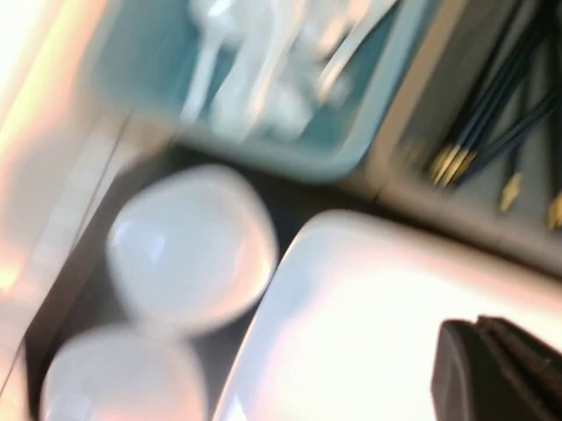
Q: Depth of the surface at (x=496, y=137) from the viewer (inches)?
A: 16.2 inches
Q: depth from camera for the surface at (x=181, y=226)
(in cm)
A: 44.4 centimeters
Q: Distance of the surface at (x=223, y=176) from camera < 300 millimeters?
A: No
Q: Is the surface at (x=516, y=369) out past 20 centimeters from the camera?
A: No
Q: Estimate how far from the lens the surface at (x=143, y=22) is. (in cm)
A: 43.6 centimeters
